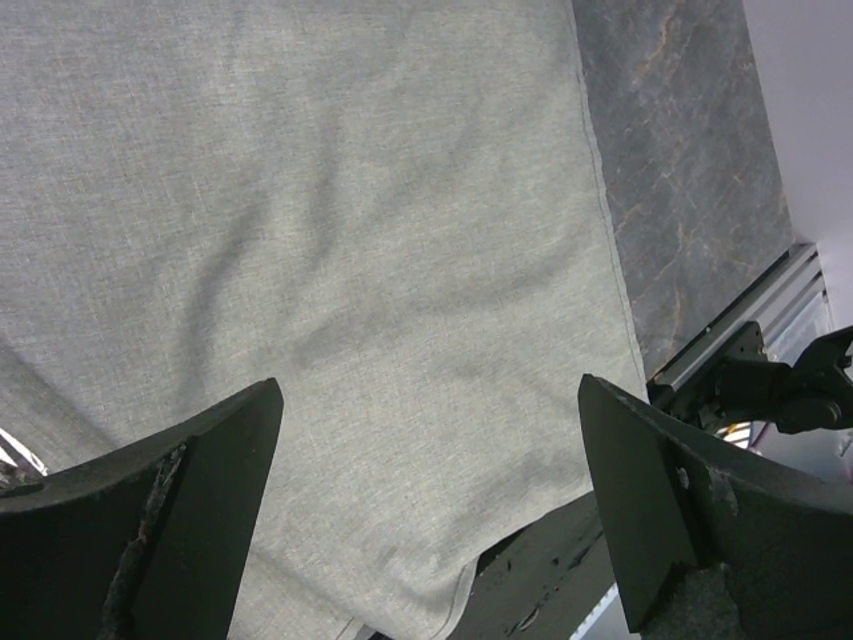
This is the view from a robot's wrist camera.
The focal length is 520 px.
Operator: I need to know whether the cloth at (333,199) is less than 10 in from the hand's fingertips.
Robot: Yes
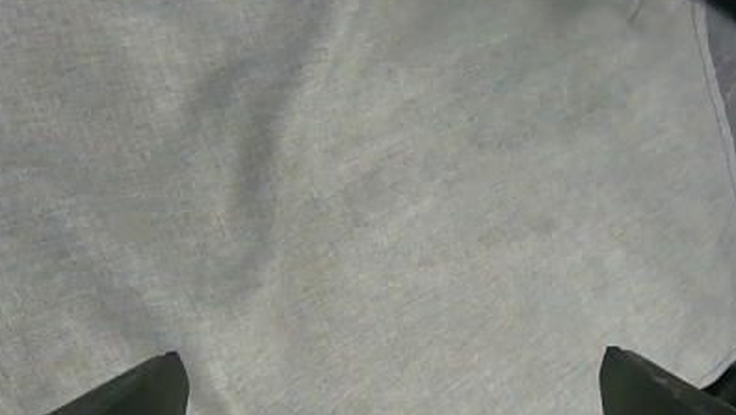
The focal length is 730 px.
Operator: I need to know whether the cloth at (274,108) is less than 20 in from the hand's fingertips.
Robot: Yes
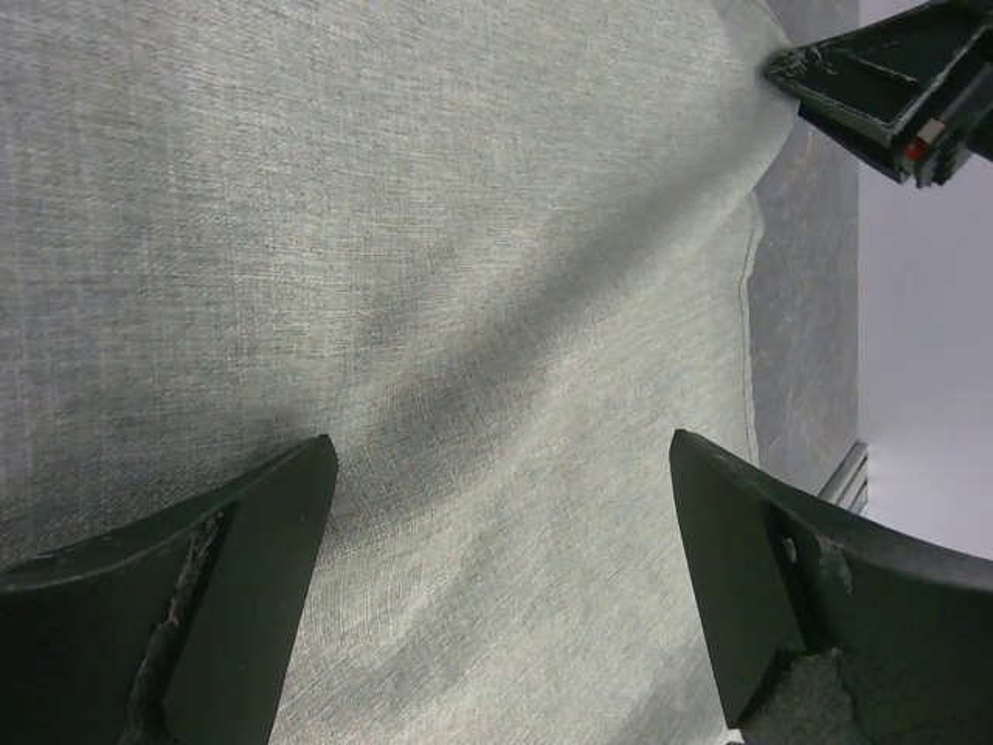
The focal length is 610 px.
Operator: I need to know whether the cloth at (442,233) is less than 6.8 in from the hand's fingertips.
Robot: Yes
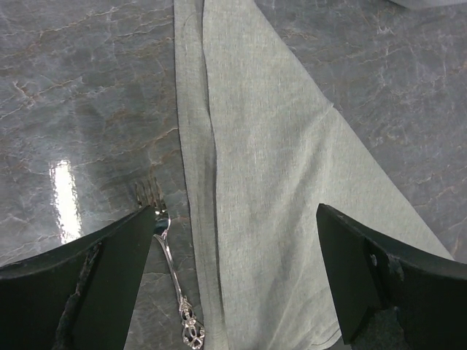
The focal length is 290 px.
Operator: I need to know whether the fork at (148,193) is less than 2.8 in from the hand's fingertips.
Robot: No
